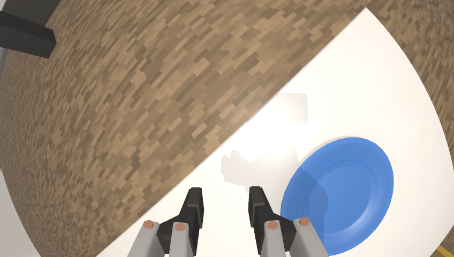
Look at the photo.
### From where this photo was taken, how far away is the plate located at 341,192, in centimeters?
19.1 centimetres.

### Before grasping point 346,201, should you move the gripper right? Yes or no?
Yes.

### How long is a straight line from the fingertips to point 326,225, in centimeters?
18.5 centimetres.

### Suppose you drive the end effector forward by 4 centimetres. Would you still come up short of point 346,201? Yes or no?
Yes.

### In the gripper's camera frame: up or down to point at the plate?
Down.

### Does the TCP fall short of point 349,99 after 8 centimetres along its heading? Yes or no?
Yes.

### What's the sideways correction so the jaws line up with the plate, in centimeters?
14.9 centimetres to the right.

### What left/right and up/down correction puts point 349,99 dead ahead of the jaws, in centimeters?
15.6 centimetres to the right; 4.7 centimetres up.

